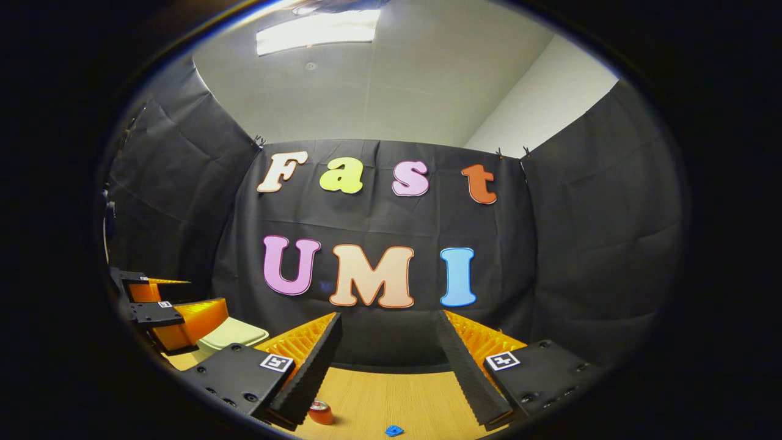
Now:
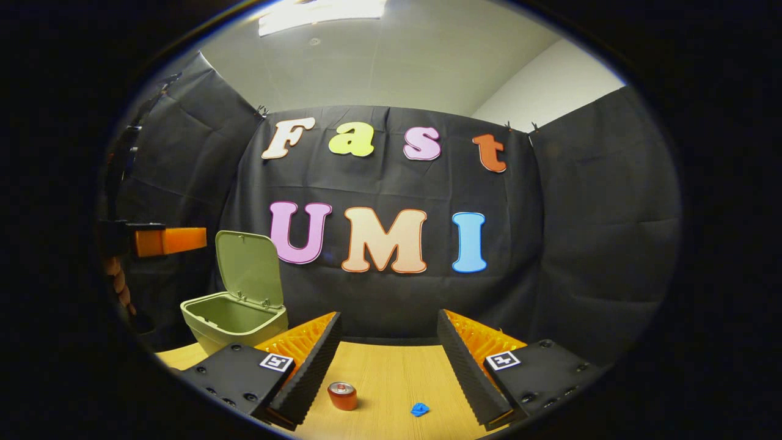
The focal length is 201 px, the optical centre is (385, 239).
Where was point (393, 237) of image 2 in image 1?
[380, 273]
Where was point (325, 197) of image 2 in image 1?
[315, 233]
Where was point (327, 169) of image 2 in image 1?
[318, 206]
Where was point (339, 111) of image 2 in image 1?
[332, 145]
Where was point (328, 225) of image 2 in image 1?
[317, 261]
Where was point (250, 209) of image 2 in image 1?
[246, 240]
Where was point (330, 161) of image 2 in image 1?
[321, 198]
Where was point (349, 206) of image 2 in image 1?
[337, 243]
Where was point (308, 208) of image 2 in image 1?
[298, 243]
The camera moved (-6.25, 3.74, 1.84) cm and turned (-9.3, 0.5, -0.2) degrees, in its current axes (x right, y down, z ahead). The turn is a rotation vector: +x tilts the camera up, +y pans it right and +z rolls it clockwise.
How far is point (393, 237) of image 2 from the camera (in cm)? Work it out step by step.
In image 1: (380, 273)
Lens distortion: small
Without the rotation = (380, 273) rotated by (9.3, -0.5, 0.2) degrees = (378, 240)
Shift in x = 378 - 393 = -15 px
Pixels from centre = 378 - 385 = -7 px
Depth = (focal length · move right - pixels from centre · move ahead) / shift = (201 · (-6.25) - (-7) · 1.84) / (-15) = (-1256.25 - (-12.88)) / (-15) = -1243.37 / (-15) = 82.9 cm
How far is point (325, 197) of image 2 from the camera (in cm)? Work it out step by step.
In image 1: (315, 233)
Lens distortion: too large to triangulate
Depth ≈ 85.3 cm
